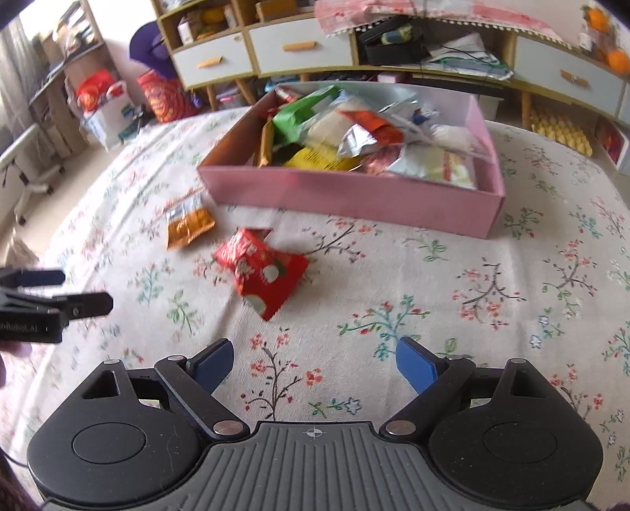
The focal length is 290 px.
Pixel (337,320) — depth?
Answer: 7.3 inches or so.
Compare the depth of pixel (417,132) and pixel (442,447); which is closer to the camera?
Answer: That would be pixel (442,447).
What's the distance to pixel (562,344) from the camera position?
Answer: Depth: 5.6 inches.
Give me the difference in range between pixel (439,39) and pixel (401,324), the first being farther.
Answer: Around 20.3 inches deeper.
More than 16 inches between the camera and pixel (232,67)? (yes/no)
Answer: yes
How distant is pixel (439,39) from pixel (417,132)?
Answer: roughly 35.1 inches
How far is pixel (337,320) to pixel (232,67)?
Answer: Just about 45.7 inches.
